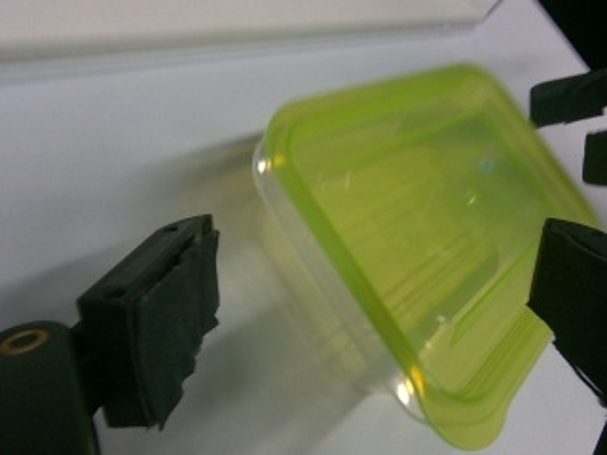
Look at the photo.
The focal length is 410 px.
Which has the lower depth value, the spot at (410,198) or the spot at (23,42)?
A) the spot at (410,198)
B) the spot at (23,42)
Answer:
B
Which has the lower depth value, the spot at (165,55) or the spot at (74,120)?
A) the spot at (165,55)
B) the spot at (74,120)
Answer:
B
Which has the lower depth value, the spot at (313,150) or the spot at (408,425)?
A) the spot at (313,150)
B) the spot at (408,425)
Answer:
B
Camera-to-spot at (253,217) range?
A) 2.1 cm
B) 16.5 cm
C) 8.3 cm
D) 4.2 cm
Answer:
B
